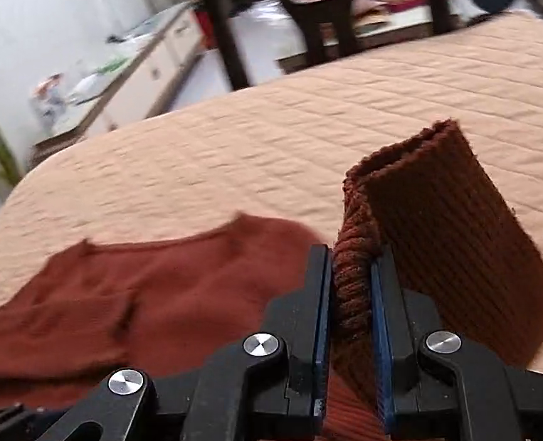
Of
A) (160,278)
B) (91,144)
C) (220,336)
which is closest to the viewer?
(220,336)

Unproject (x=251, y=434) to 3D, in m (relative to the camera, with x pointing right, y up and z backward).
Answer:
(-0.005, -0.037, -0.070)

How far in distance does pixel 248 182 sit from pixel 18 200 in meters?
0.434

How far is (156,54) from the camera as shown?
2.339 meters

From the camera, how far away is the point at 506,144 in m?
0.304

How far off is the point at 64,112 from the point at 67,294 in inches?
67.51

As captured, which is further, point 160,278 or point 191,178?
point 191,178

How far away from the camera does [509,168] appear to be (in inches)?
11.30

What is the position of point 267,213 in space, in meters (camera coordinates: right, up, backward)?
(-0.004, 0.006, -0.366)

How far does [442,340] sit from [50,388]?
13.04 inches

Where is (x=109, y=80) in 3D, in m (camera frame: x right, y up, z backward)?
(-0.814, 0.649, -1.974)

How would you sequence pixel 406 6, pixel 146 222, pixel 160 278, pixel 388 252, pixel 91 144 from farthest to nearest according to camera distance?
pixel 406 6 → pixel 91 144 → pixel 146 222 → pixel 160 278 → pixel 388 252

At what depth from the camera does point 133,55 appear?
7.095ft

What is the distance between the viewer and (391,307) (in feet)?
0.295

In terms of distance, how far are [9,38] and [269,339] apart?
2205 millimetres

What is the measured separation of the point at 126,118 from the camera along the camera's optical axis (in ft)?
6.673

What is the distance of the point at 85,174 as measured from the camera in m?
0.568

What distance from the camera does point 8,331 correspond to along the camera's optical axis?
1.186 feet

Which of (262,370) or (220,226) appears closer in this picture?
(262,370)

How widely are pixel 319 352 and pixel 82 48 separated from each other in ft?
8.416

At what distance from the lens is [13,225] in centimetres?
55.8

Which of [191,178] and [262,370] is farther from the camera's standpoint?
[191,178]

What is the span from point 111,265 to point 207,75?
2495mm
